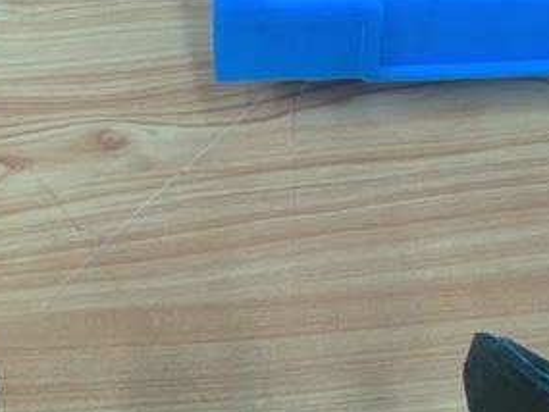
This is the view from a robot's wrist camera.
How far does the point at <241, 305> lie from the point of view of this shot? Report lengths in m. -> Approximately 0.224 meters.
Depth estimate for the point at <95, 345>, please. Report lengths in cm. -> Approximately 21.6 centimeters.
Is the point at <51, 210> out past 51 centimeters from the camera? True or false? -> False.
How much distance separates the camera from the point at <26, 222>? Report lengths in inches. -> Approximately 9.2 inches.
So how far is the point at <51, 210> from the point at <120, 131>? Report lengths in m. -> Approximately 0.033 meters.
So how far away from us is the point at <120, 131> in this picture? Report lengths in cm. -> Approximately 25.0 centimeters.
